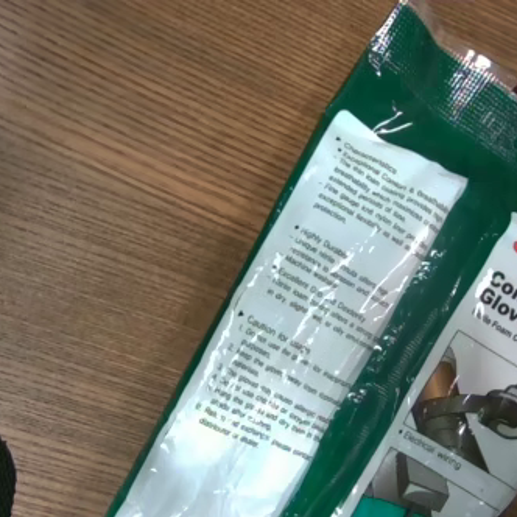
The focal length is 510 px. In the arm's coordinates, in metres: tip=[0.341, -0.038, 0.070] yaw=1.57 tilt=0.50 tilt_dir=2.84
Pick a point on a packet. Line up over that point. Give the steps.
Packet: at (429, 302)
Going straight down, the gripper lands at: (239, 388)
Error right in the image ≈ 0.065 m
Error up in the image ≈ 0.028 m
Image right, in the arm's axes = (cos(yaw), sin(yaw)) = (cos(1.57), sin(1.57)) = (0.001, 1.000)
Image up, in the arm's axes = (-sin(yaw), cos(yaw)) = (-1.000, 0.001)
Move = error right · image right + error up · image up = 0.065 · (0.001, 1.000) + 0.028 · (-1.000, 0.001) = (-0.028, 0.065) m
Target = tip + move = (0.341, -0.038) + (-0.028, 0.065) = (0.313, 0.027) m
Length of the move = √((-0.028)² + 0.065²) = 0.071 m
Lined up before the move (within 0.02 m)? 0.071 ≥ 0.02, so no
